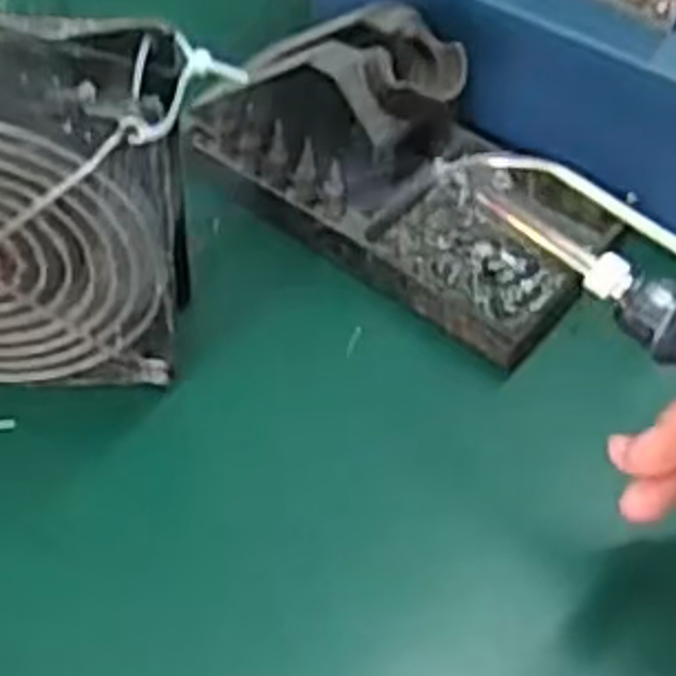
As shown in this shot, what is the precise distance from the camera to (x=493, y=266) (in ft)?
1.442

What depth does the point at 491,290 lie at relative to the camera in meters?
0.434

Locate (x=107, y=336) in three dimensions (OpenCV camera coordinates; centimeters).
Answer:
(-7.3, 0.0, 38.4)

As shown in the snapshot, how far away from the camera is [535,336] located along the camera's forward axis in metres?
0.418

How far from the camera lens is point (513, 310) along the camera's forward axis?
1.409 feet

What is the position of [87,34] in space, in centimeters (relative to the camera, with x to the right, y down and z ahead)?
(-6.9, -8.4, 33.4)

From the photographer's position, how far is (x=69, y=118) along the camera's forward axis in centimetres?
32.3

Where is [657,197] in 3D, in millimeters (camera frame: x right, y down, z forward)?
(114, -51, 448)

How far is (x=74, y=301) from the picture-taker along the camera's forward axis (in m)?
0.370

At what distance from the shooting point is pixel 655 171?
44.5 centimetres

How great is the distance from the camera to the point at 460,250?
1.451 feet

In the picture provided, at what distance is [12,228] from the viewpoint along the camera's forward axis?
1.134 ft
